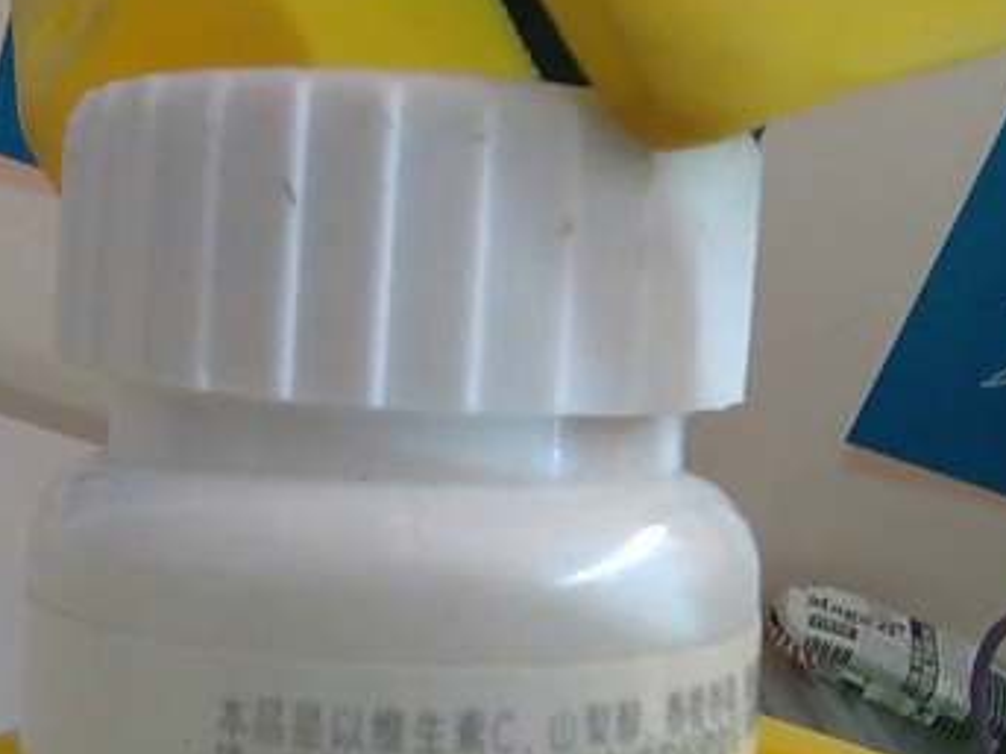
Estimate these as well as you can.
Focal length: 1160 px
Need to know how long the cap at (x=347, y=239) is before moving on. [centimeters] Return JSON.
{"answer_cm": 4}

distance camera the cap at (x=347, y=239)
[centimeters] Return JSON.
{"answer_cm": 5}

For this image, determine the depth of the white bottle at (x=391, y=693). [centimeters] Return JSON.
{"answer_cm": 5}

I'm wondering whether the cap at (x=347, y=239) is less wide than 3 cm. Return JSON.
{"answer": true}

